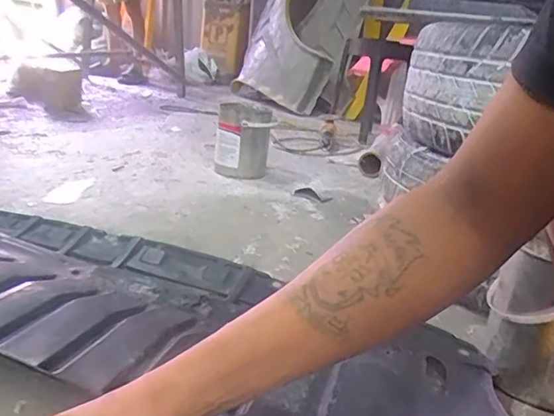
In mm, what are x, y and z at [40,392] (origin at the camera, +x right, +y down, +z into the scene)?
(-282, 220, 628)

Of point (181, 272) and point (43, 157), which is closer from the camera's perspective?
point (181, 272)

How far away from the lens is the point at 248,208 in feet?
4.37

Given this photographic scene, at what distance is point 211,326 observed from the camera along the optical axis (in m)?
0.75

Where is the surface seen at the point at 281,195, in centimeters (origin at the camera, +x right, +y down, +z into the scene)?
(1.4, -3.6, 146.8)

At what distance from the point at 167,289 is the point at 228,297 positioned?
0.10m

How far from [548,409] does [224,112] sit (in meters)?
1.16

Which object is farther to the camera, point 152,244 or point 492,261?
point 152,244

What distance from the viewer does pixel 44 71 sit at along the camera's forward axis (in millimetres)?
2074

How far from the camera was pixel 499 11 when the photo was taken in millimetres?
1013

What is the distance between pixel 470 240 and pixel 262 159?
4.278 feet

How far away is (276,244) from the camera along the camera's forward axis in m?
1.15

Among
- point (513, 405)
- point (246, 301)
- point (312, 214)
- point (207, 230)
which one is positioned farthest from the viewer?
point (312, 214)

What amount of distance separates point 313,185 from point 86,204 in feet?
2.15

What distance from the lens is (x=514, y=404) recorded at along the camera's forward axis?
696 millimetres

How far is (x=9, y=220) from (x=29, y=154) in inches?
23.89

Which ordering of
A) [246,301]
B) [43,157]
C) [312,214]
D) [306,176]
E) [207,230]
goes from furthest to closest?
[306,176]
[43,157]
[312,214]
[207,230]
[246,301]

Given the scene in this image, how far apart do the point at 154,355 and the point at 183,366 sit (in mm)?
312

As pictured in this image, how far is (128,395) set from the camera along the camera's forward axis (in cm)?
32.0

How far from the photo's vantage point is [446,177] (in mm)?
352

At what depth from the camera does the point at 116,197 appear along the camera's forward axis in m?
1.27

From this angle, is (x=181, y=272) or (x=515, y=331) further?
(x=181, y=272)

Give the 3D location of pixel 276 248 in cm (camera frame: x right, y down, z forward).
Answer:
(-0.1, 8.6, 112.5)
